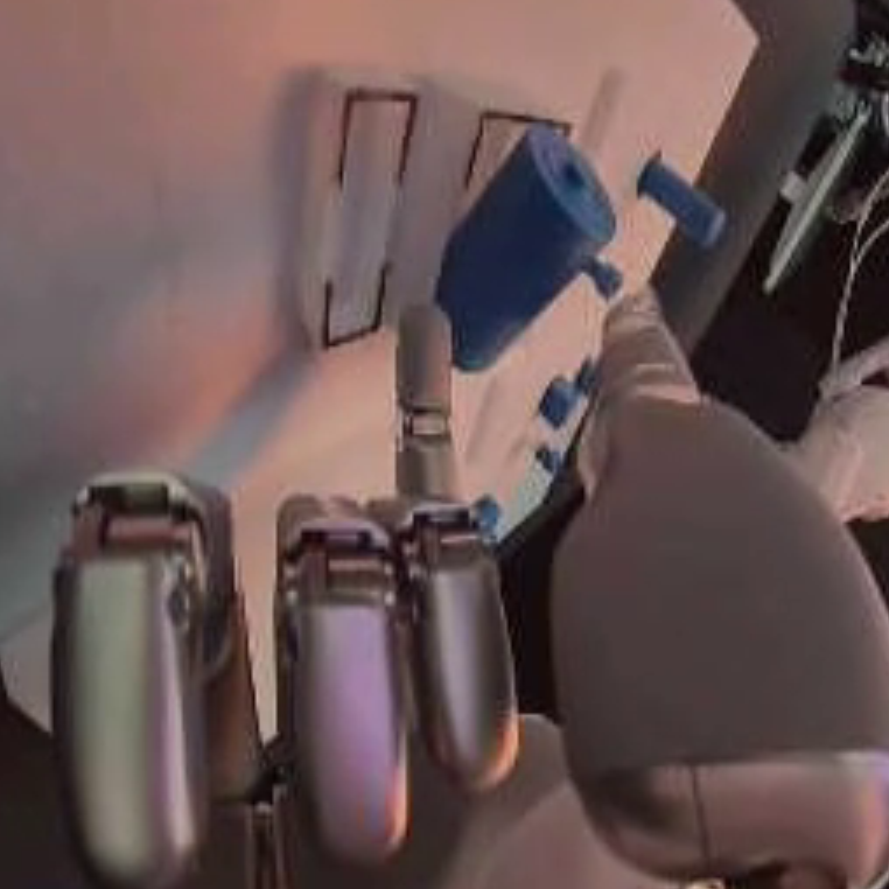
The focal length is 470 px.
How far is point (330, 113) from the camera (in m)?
0.090
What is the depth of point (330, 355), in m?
0.135
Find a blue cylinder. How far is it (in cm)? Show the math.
Location: (544, 215)
Opposite edges: (471, 213), (554, 293)
Span in the image = sqrt((554 - 471)^2 + (293 - 213)^2) = 115 px
Physical span: about 2.8 cm
Distance from the camera = focal length * physical span / span in the image = 470 * 2.8 / 115 = 11.4 cm
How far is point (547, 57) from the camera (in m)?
0.126
